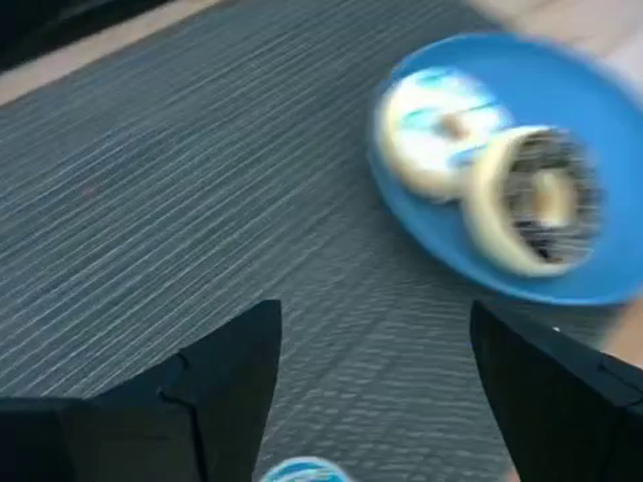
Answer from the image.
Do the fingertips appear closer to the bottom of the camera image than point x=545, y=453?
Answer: No.
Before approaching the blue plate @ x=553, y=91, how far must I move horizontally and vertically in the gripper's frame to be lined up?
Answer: Move 14.2 centimetres to the right and 5.4 centimetres up.
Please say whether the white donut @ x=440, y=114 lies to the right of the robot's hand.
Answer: Yes
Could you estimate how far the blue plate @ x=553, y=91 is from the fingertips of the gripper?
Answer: The blue plate @ x=553, y=91 is 27.9 centimetres away.
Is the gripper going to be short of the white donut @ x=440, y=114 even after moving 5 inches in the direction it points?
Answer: Yes
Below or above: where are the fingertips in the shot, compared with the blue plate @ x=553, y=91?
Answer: In the shot, the fingertips are below the blue plate @ x=553, y=91.
